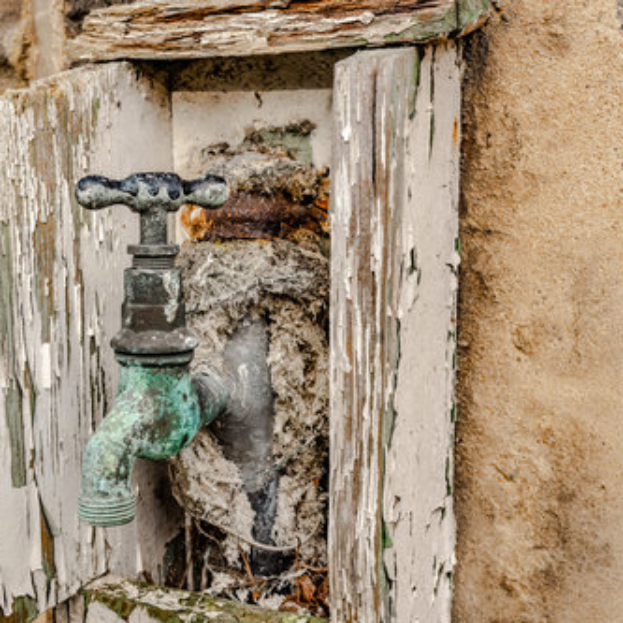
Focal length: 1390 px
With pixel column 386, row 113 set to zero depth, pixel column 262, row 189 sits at 8.8cm.
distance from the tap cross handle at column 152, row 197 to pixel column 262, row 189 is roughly 9.8cm
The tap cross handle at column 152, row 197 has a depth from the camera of 57.0cm.
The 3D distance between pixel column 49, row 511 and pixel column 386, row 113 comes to 23.2cm.
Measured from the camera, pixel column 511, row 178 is 63.6cm away.
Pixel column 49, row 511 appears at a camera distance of 62.7cm.
